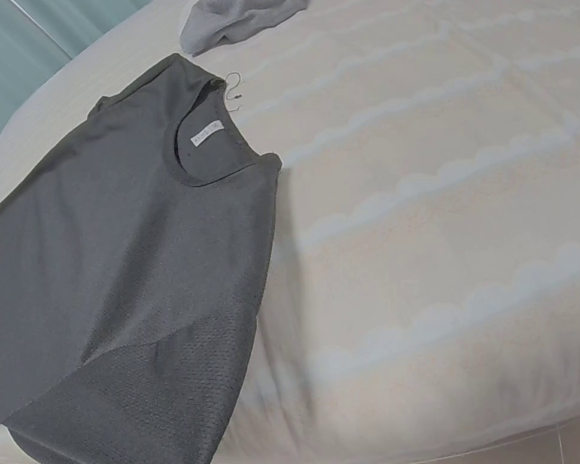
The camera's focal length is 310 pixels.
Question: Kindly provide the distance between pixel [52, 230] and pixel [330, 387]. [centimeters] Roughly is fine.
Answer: About 34 centimeters

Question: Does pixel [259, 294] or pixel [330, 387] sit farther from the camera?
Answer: Pixel [259, 294]

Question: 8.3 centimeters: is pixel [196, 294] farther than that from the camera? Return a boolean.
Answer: True

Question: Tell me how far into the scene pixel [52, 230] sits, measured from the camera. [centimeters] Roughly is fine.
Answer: About 30 centimeters

